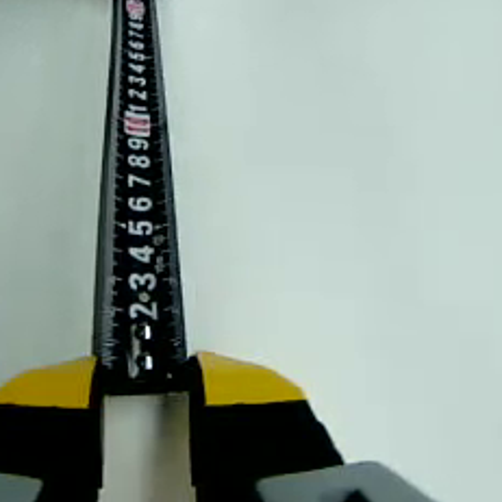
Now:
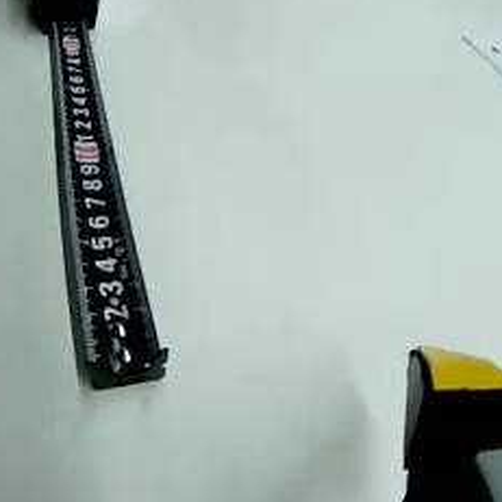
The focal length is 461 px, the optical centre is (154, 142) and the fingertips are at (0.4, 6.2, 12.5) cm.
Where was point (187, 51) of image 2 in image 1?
[261, 25]
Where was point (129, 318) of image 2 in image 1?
[157, 318]
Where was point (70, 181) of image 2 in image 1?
[115, 155]
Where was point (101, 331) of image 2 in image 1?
[122, 330]
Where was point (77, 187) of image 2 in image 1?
[121, 163]
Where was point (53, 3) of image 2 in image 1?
out of view
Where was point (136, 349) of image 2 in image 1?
[159, 356]
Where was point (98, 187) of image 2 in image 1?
[145, 165]
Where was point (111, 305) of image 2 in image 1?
[140, 301]
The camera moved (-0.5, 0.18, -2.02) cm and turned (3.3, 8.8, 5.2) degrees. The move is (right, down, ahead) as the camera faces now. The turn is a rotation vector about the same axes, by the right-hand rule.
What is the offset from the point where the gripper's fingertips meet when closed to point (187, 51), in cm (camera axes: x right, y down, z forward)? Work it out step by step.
In image 1: (261, 25)
Lens distortion: small
With the camera's turn undone = (261, 25) rotated by (-3.3, -8.8, -5.2) degrees = (178, 49)
Shift in x = 178 - 187 = -9 px, too small to triangulate
Estimated depth ≈ 29.3 cm
Right of the camera ≈ 2.2 cm
Down from the camera ≈ -5.9 cm
From the fingertips = (right, down, depth) - fingertips = (2.2, -5.9, 29.3) - (0.4, 6.2, 12.5) = (1.8, -12.1, 16.8) cm
Between the fingers? no
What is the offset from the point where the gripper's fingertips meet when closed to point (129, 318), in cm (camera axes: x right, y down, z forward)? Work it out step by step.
In image 1: (157, 318)
Lens distortion: small
With the camera's turn undone = (157, 318) rotated by (-3.3, -8.8, -5.2) degrees = (103, 353)
Shift in y = 353 - 318 = 35 px
Pixels from centre = 353 - 142 = 211 px
Depth = (focal length · move down - pixels from centre · move ahead) / shift = (461 · 0.18 - 211 · (-2.02)) / 35 = (82.98 - (-426.22)) / 35 = 509.2 / 35 = 14.5 cm
Right of the camera ≈ -0.8 cm
Down from the camera ≈ 5.8 cm
From the fingertips = (right, down, depth) - fingertips = (-0.8, 5.8, 14.5) - (0.4, 6.2, 12.5) = (-1.2, -0.4, 2.0) cm
Between the fingers? no
